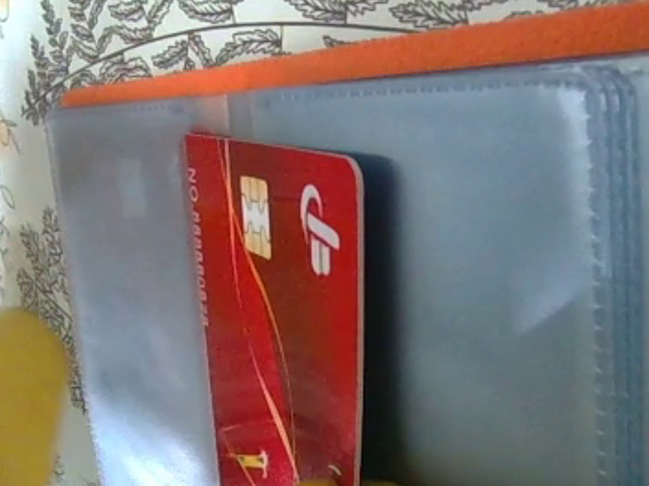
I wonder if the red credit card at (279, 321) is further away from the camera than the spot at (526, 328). yes
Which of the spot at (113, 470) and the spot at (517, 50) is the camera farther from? the spot at (113, 470)
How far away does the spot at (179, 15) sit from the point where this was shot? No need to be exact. 13 centimetres
